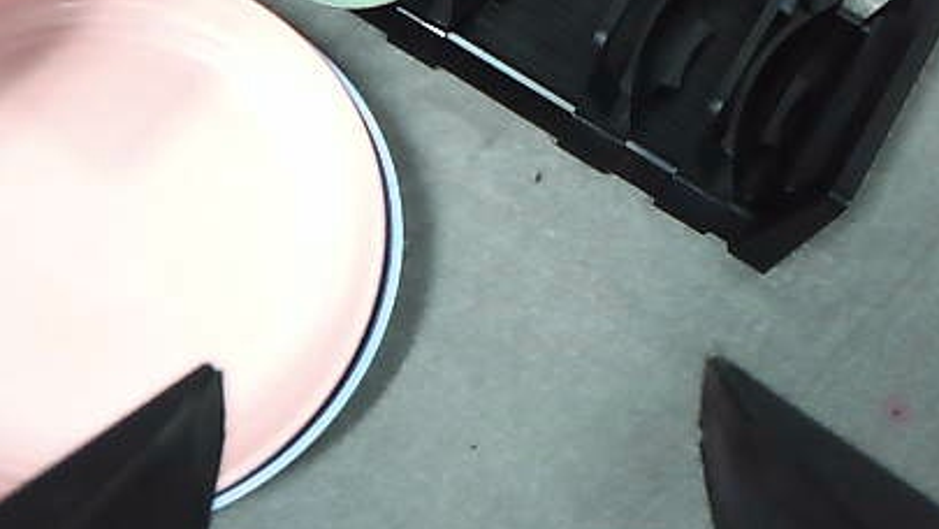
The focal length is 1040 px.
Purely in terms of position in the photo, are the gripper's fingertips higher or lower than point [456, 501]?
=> Higher
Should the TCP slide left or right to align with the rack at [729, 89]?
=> Right
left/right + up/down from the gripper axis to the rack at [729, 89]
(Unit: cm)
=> 8.8 centimetres right, 3.6 centimetres down
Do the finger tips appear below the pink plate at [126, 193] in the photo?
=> Yes
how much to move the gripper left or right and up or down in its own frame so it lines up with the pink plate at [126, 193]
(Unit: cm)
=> 12.5 centimetres left, 8.6 centimetres down
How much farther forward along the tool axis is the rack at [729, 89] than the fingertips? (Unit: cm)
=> 22.5 centimetres
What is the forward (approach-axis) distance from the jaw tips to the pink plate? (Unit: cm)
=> 25.3 centimetres
